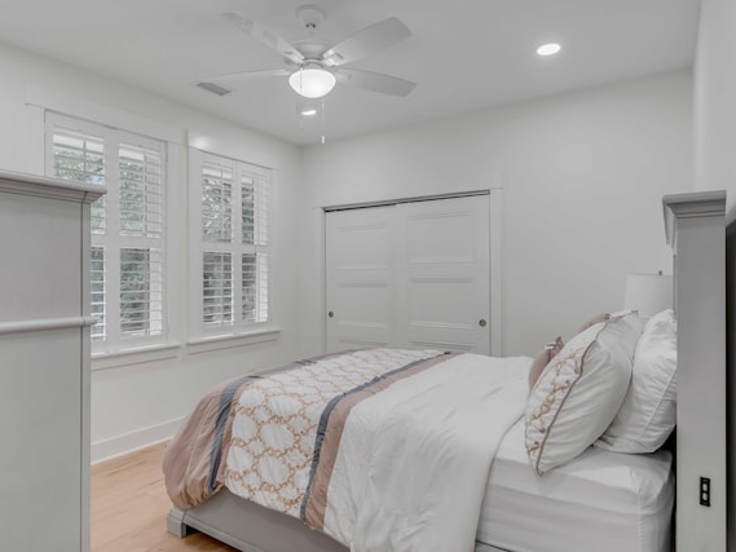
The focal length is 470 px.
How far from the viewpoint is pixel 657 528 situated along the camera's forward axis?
1.35 metres

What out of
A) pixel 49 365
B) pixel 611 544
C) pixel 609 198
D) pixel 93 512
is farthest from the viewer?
pixel 609 198

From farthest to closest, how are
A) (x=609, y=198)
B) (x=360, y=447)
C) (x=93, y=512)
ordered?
(x=609, y=198) > (x=93, y=512) > (x=360, y=447)

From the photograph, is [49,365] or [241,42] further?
[241,42]

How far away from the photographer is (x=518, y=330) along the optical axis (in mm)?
3810

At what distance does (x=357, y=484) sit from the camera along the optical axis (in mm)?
1756

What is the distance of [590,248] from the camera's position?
3.53 meters

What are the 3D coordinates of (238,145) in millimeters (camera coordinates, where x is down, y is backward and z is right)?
(-1181, -4248, -1171)

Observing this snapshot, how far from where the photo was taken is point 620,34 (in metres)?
2.77

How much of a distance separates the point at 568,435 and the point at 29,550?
1395 mm

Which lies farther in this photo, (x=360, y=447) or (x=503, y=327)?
(x=503, y=327)

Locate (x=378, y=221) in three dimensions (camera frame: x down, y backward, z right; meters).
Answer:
(-0.52, -4.57, 0.10)

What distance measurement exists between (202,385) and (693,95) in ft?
13.6

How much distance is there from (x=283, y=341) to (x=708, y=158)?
146 inches

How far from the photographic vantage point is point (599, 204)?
138 inches

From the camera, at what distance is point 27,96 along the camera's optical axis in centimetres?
287

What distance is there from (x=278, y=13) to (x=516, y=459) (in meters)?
2.41

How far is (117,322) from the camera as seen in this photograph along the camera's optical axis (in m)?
3.32

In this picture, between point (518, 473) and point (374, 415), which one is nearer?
point (518, 473)

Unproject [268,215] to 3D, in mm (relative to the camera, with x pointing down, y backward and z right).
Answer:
(-590, -4570, -968)

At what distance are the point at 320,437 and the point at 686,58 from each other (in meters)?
3.24

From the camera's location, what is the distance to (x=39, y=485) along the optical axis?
2.97ft

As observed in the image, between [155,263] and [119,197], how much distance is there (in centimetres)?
55
